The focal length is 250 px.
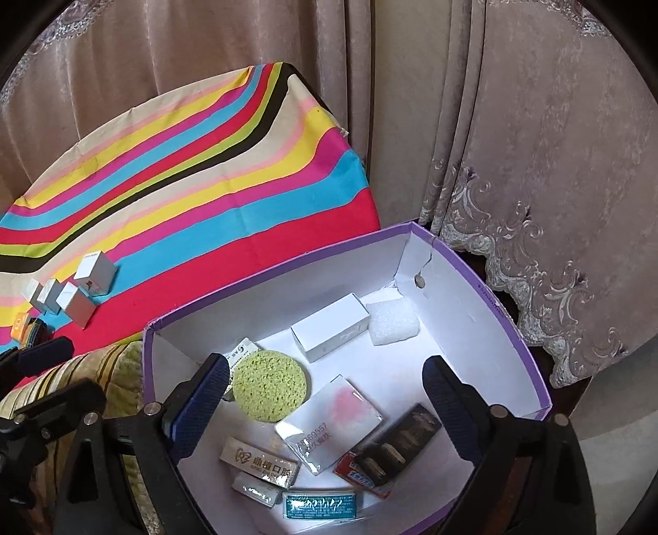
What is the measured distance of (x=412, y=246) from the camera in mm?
273

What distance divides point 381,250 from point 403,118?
0.625 meters

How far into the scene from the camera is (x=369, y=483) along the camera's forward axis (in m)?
0.174

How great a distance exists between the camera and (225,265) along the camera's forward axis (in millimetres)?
242

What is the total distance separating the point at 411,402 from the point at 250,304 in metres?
0.207

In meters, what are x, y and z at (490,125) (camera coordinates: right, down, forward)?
(0.504, -0.483, 0.529)

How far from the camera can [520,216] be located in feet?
1.995

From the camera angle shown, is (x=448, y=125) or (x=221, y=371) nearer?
(x=221, y=371)

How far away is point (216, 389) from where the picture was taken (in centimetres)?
9.2

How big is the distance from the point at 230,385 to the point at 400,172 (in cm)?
84.9

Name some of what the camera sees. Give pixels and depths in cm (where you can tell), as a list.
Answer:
- orange cube (20,331)
- black DORMI box (397,447): 19.6 cm
- purple box (526,357): 16.6 cm
- striped tablecloth (185,164): 40.7 cm
- round green sponge (269,384): 24.4 cm

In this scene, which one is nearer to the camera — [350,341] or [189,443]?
[189,443]

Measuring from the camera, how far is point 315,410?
0.223 meters

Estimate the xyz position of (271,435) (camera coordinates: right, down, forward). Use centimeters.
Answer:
(-5.6, 16.0, 23.2)

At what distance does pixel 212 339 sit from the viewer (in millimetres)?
258

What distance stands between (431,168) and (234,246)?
852 millimetres

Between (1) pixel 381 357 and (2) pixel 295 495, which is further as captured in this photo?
(1) pixel 381 357

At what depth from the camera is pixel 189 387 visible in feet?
0.260
